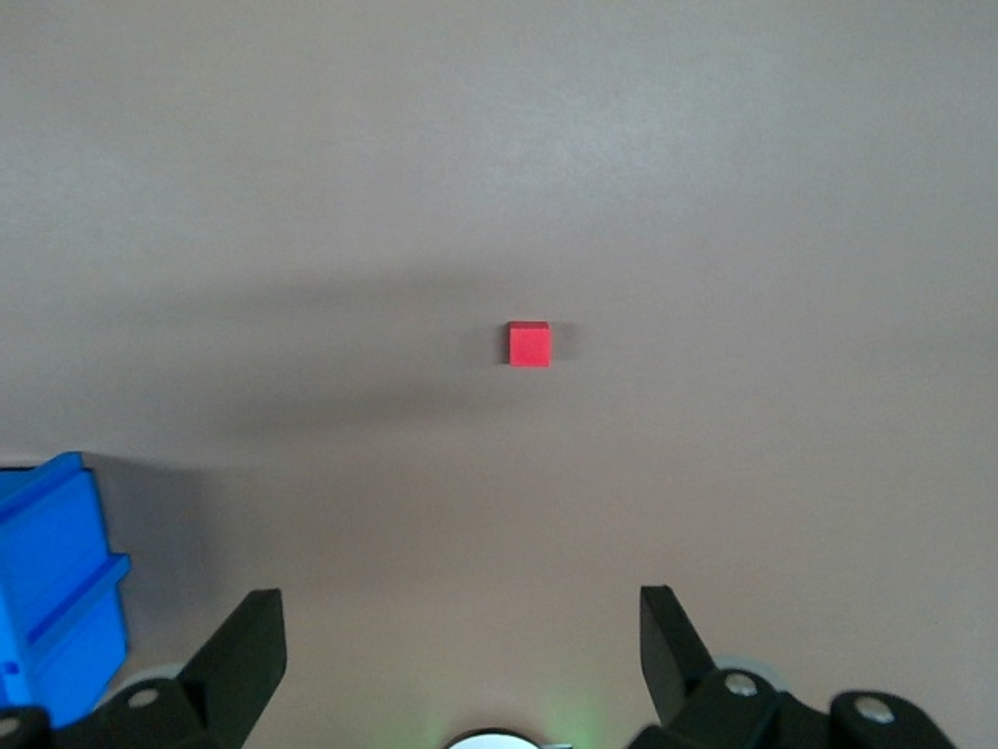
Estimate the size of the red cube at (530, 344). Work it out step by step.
Real size ≈ 4.0 cm
Edge pixels: (530, 322), (530, 367)
Size in the image = 367 − 322 = 45 px
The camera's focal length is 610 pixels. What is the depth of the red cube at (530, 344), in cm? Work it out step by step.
Distance from the camera = focal length × real size / size in the image = 610 × 4.0 / 45 = 54.2 cm
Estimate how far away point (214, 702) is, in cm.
11.4
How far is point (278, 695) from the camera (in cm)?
68.5
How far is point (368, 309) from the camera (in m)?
0.56
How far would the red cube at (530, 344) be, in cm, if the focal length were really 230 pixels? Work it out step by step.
Distance from the camera = focal length × real size / size in the image = 230 × 4.0 / 45 = 20.4 cm
